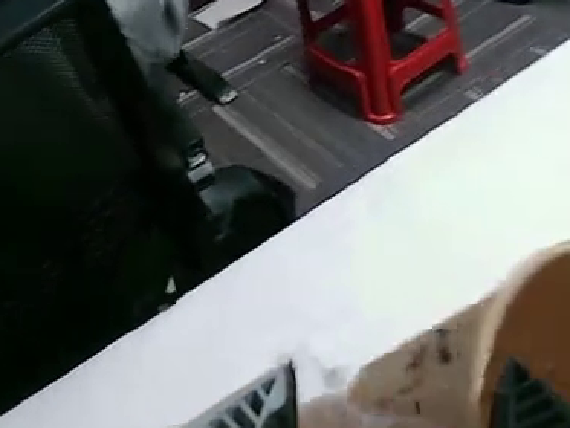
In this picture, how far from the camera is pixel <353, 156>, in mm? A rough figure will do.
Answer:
1418
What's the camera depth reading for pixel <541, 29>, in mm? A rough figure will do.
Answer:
1517
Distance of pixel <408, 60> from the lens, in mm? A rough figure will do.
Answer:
1423
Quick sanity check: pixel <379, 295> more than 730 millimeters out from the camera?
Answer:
No.
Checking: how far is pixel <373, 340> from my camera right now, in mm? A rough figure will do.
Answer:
395
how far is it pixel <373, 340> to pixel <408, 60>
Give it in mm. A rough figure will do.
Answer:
1116
